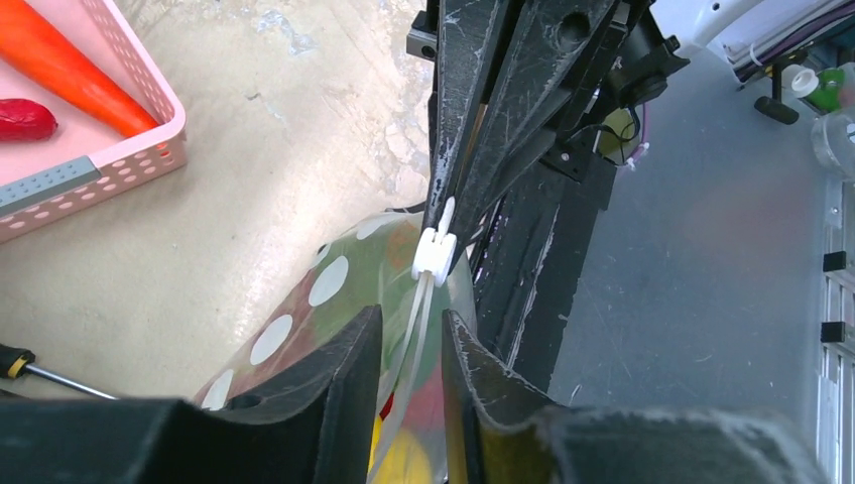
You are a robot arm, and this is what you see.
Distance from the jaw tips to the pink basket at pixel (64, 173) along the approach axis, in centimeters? The forward offset of the pink basket at pixel (64, 173) from the gripper's fingertips along the gripper's axis is 12.7 centimeters.
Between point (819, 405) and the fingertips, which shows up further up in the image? In the image, the fingertips appear further up.
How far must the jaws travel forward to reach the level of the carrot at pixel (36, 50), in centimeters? The forward distance from the fingertips along the tool axis to the carrot at pixel (36, 50) is 23.6 centimeters.
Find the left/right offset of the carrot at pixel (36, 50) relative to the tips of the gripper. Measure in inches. The off-center distance of the carrot at pixel (36, 50) from the gripper centerline is 11.2 inches left.
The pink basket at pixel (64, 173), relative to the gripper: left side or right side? The pink basket at pixel (64, 173) is positioned to the gripper's left.
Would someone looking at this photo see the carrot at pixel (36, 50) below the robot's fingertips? No.
